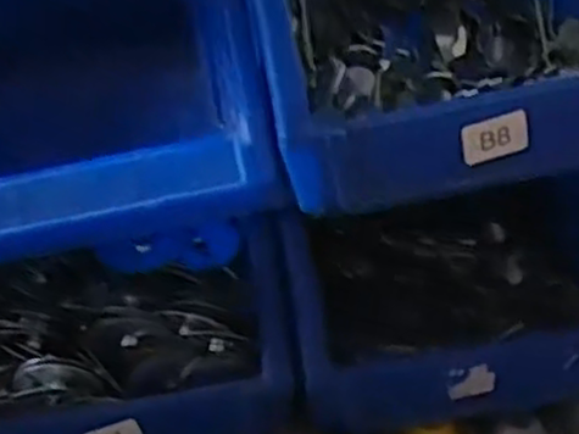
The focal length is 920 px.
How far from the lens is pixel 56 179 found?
1.426ft

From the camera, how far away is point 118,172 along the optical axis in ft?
1.47

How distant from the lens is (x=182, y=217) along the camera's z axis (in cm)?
51.8

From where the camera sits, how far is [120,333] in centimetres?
48.2

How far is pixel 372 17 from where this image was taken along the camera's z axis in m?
0.56

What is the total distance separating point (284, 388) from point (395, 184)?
0.13 meters

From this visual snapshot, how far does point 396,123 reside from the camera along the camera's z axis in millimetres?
424

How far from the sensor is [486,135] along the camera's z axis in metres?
0.43

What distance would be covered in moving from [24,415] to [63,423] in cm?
2.1

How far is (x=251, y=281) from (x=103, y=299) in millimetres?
81

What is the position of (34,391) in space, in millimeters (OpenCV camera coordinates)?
(-135, 93, 475)

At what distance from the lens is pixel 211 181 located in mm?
455

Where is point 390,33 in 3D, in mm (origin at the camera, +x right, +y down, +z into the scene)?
(58, -106, 552)

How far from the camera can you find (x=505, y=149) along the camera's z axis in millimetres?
438

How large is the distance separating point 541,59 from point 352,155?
0.590 feet

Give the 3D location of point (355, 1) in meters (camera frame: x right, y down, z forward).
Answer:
(0.038, -0.125, 0.560)
